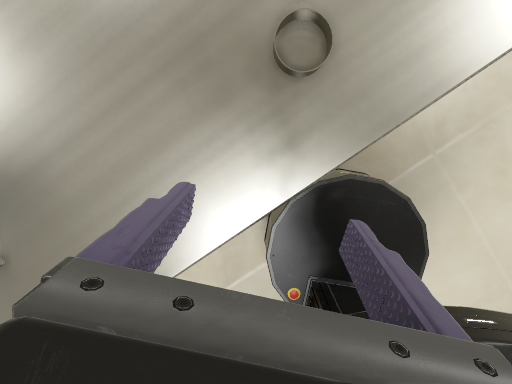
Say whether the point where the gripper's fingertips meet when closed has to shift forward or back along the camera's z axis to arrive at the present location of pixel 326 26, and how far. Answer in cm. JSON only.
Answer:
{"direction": "forward", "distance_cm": 11.1}

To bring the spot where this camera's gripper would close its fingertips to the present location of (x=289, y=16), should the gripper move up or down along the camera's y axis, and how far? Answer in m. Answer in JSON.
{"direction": "up", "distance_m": 0.195}

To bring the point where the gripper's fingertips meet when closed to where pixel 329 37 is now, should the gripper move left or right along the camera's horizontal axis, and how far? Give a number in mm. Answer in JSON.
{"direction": "right", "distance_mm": 68}

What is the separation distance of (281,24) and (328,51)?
0.056 m

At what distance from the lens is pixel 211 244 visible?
36.0 cm

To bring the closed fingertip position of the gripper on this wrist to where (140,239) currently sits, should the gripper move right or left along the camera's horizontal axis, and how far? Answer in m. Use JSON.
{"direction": "left", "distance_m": 0.051}

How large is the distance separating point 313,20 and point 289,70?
0.198ft

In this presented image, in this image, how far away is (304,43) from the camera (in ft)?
1.033

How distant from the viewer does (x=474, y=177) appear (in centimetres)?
124.3

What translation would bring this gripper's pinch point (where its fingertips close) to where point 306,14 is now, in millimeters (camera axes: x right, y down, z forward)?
(44, -199, 112)

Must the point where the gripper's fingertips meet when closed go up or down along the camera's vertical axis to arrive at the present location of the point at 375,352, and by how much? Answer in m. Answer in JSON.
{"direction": "down", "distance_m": 0.019}

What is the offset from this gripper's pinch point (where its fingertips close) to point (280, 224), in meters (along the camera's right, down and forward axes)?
(0.079, 0.099, 0.846)

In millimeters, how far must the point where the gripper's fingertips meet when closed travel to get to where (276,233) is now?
865

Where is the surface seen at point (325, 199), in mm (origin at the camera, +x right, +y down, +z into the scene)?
(243, 26, 1012)

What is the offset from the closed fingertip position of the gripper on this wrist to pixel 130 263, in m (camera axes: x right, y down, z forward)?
(-0.050, 0.007, -0.089)

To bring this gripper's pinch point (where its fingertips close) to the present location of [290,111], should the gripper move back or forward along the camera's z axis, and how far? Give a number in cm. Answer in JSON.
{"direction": "forward", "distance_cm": 14.4}

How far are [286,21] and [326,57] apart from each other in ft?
0.186

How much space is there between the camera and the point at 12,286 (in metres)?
0.373

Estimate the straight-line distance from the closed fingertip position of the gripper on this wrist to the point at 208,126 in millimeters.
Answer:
185

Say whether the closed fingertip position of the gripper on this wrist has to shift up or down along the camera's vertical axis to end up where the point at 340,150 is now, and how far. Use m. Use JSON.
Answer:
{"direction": "up", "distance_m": 0.065}
